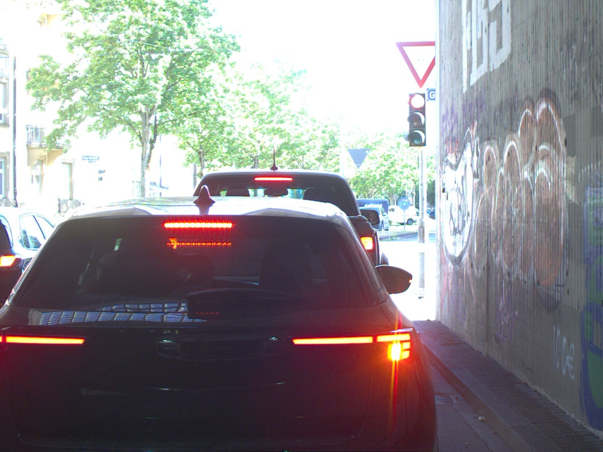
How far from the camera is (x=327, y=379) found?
4.28m

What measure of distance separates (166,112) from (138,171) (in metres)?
18.9

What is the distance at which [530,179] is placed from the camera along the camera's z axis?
33.6 feet

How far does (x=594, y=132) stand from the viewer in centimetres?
808

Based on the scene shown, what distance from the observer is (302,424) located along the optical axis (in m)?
4.45

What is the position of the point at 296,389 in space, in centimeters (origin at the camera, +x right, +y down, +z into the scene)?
(-2, 53, 422)

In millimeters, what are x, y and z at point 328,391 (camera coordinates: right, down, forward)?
(92, 552, 4348)

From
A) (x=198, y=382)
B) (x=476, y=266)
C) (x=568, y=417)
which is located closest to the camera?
(x=198, y=382)

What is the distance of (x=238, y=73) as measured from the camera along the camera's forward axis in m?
67.4

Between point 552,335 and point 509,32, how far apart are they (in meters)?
3.09

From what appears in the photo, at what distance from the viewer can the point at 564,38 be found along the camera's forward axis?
9.00m

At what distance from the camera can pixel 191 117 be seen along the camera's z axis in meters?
59.9

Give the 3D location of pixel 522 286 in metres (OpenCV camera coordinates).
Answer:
(1.83, 0.50, 10.67)

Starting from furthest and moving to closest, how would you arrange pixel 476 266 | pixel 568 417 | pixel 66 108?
1. pixel 66 108
2. pixel 476 266
3. pixel 568 417

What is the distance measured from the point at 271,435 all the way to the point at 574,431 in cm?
444

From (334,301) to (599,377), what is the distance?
3.96 metres

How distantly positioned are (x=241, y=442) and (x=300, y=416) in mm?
213

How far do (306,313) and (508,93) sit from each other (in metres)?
7.22

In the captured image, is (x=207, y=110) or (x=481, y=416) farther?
(x=207, y=110)

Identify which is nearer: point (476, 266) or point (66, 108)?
point (476, 266)

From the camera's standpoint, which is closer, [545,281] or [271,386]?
[271,386]

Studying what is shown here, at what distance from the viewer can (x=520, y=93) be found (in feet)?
35.4

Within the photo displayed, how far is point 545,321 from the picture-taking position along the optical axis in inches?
383
